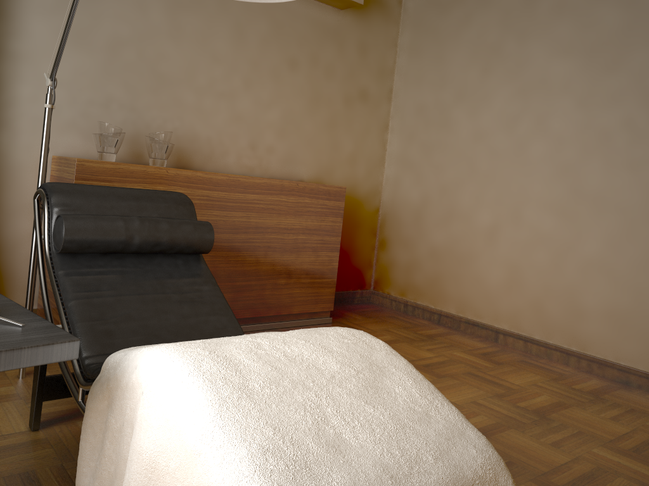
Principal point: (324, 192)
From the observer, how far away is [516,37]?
3654 mm

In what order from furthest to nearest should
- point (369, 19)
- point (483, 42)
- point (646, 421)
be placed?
1. point (369, 19)
2. point (483, 42)
3. point (646, 421)

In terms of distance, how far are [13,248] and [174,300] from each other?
1.35 meters

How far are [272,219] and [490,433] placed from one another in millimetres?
1654

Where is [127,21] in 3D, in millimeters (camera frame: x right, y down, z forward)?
(-1087, -949, 3092)

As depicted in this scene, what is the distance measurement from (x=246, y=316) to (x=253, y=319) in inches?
3.0

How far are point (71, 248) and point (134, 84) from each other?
1524mm

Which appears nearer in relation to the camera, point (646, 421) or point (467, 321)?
point (646, 421)

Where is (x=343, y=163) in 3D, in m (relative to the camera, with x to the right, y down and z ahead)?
(0.14, -0.22, 4.19)

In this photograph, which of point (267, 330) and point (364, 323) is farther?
point (364, 323)

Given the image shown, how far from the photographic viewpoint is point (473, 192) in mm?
3824

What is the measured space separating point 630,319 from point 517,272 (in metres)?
0.70

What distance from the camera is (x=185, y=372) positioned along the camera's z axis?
1108 mm

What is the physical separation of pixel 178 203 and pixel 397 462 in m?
1.50

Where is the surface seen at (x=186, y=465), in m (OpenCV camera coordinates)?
(-0.25, 0.49, 1.01)

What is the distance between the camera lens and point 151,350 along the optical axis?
1246mm

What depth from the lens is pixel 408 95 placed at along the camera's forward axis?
434 cm

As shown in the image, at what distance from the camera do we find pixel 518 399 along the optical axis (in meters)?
2.59

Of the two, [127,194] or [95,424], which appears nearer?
[95,424]

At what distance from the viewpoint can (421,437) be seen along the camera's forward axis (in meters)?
1.14

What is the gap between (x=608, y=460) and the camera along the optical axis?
80.6 inches

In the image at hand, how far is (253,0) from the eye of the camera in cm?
166

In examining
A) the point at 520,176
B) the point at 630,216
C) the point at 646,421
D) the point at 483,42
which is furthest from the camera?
the point at 483,42
